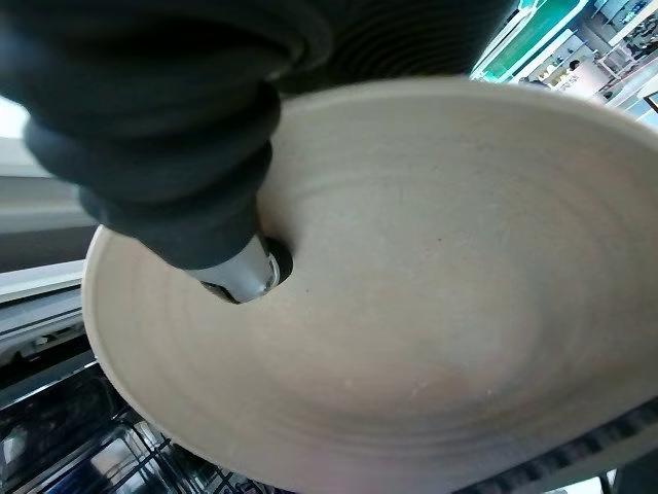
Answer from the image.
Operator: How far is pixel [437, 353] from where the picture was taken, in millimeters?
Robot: Its depth is about 140 mm.
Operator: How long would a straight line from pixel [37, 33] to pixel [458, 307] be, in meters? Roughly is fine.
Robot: Somewhere around 0.14 m.
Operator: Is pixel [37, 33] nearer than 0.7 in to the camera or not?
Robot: no
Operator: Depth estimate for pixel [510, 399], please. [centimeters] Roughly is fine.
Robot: Around 13 cm.
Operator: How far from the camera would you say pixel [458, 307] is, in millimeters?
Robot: Maybe 128 mm.
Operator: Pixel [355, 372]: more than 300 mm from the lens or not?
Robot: no
